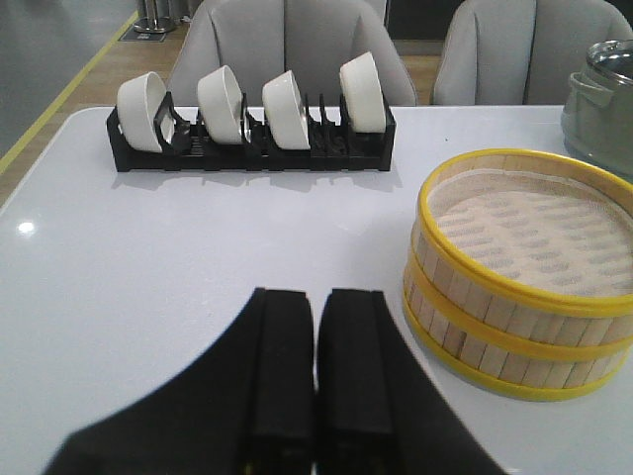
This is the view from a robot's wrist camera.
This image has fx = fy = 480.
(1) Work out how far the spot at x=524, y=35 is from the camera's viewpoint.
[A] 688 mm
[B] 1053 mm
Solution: [B]
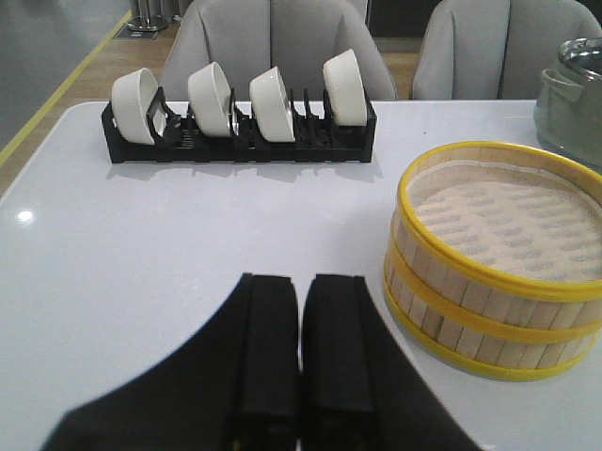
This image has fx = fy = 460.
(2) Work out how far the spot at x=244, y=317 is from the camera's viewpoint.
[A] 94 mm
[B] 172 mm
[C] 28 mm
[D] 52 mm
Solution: [A]
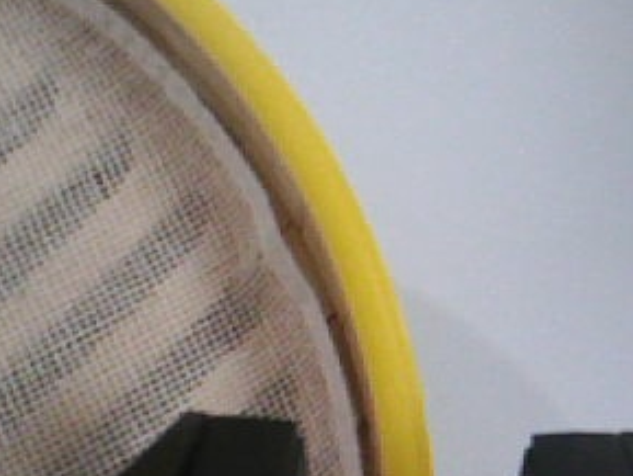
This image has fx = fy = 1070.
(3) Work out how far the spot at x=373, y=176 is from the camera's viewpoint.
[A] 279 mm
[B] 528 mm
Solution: [A]
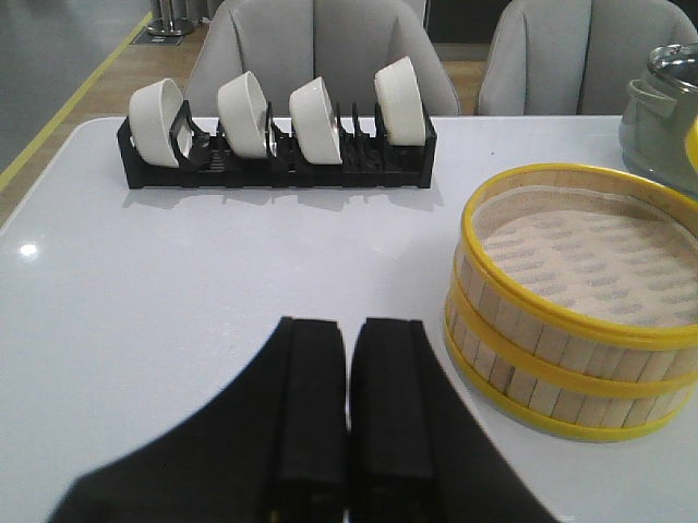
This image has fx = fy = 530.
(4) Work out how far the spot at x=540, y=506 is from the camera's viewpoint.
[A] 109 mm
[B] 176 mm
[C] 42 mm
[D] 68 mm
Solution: [D]
